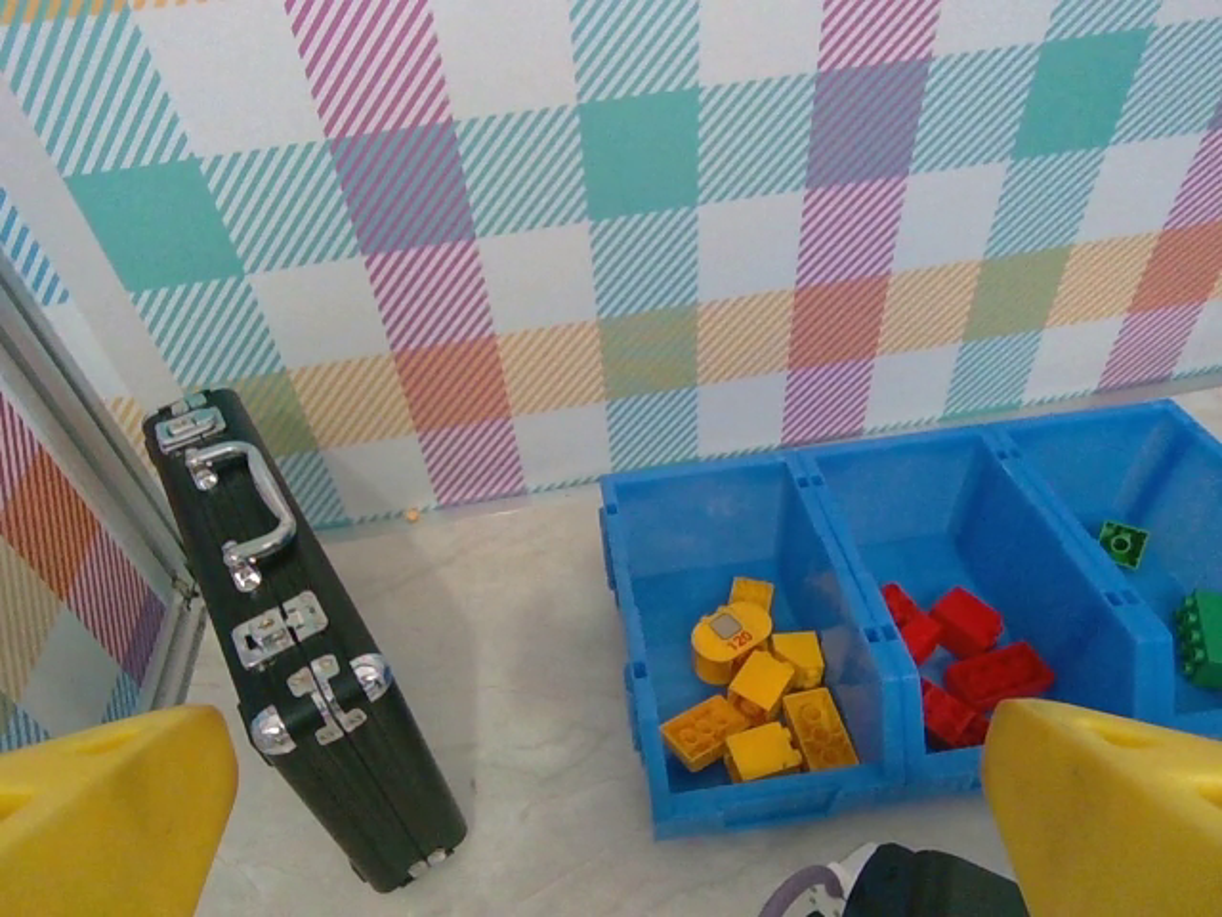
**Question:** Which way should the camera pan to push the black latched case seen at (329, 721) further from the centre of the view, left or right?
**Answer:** Right.

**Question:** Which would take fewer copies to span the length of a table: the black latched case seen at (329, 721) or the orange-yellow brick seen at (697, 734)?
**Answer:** The black latched case.

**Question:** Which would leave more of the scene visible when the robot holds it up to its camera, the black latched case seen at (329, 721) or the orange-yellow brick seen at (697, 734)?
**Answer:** The orange-yellow brick.

